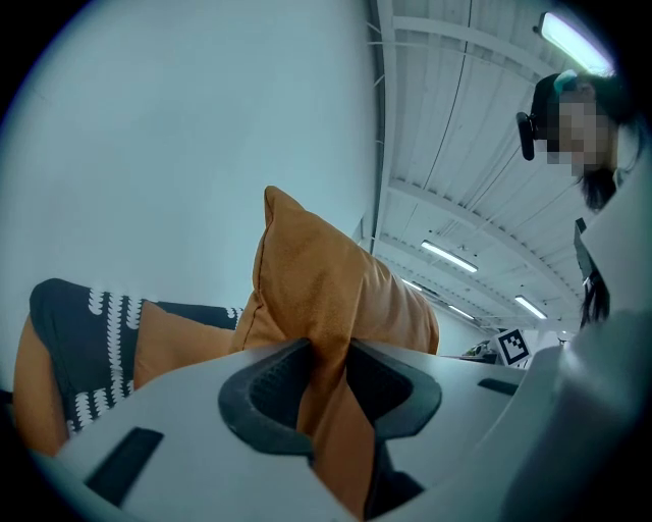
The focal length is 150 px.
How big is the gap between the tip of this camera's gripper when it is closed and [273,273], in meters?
0.065

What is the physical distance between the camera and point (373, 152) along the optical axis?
157.4 centimetres

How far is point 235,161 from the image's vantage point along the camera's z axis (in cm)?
46.6

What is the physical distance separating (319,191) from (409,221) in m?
2.436

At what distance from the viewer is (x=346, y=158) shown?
1148 mm

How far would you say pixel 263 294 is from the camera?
115 millimetres

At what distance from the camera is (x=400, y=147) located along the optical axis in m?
1.522

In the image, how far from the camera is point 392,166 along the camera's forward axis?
186.0 cm

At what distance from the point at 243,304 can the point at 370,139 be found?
1.904m

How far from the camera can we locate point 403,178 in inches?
76.47

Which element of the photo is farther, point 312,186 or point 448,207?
point 448,207

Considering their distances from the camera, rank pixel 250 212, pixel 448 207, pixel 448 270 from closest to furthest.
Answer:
pixel 250 212
pixel 448 207
pixel 448 270

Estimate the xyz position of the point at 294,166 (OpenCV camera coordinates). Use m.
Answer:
(-0.160, -0.512, 0.738)

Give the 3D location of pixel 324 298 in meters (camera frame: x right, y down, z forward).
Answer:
(0.000, 0.026, 0.107)

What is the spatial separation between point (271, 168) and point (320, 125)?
1.416 ft

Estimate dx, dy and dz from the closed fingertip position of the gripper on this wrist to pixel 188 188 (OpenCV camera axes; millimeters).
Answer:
(-447, -293, 262)

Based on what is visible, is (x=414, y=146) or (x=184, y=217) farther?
(x=414, y=146)

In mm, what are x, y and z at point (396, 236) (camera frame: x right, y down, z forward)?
(1739, -632, 3486)

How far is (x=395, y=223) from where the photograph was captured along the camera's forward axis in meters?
3.065

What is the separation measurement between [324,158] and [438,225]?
2485 millimetres

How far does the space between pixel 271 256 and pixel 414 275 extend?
5.577 metres

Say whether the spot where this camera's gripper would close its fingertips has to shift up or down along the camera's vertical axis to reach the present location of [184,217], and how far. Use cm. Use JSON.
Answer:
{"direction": "up", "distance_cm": 20.4}

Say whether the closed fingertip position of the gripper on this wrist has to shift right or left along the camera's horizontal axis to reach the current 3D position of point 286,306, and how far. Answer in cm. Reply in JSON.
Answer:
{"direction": "left", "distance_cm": 3.6}

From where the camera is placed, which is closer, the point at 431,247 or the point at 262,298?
the point at 262,298

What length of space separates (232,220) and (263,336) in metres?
0.630

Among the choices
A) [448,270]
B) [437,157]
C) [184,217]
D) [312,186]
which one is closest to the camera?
[184,217]

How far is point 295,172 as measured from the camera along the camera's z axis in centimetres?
76.6
